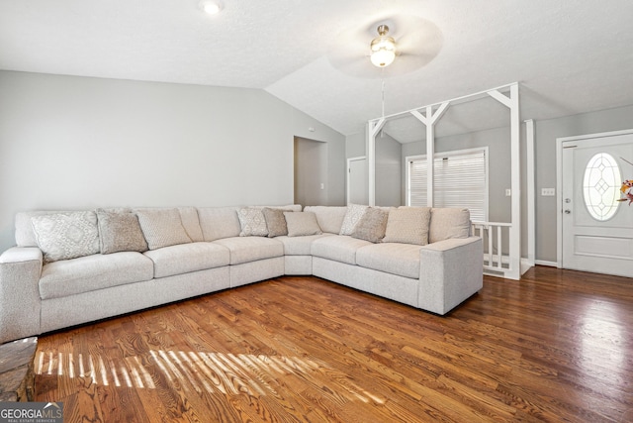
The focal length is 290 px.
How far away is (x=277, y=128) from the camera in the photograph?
4973 mm

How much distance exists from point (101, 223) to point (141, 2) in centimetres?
199

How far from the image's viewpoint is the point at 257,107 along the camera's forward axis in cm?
470

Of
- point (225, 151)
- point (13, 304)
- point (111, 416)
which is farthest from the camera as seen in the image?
point (225, 151)

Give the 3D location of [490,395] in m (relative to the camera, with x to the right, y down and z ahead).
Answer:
(0.89, 0.94, 1.50)

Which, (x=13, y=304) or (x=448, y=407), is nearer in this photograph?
(x=448, y=407)

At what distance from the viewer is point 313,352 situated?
193 cm

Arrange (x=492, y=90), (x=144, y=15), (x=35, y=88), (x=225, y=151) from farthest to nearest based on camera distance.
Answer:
(x=225, y=151)
(x=492, y=90)
(x=35, y=88)
(x=144, y=15)

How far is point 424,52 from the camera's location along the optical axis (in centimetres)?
325

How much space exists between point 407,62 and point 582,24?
61.0 inches

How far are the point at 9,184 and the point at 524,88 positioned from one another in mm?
5833

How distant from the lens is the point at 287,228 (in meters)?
4.08

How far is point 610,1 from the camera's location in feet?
7.70

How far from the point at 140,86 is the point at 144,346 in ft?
10.2

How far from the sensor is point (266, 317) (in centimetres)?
250

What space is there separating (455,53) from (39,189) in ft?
15.4

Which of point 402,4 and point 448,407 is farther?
point 402,4

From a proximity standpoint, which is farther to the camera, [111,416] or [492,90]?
[492,90]

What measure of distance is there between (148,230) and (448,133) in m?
4.79

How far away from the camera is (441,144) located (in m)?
5.27

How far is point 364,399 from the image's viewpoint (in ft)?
4.84

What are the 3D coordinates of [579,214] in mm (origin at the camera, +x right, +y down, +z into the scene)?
(3631, 41, 4035)

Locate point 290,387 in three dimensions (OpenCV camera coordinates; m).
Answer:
(-0.14, 0.95, 1.57)
